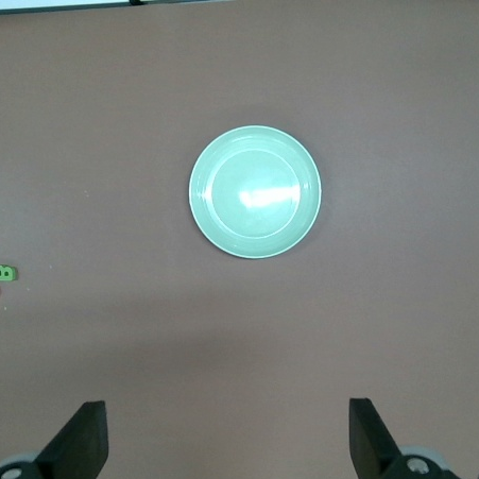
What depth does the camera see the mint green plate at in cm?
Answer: 63.7 centimetres
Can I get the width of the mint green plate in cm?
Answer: 19.7 centimetres
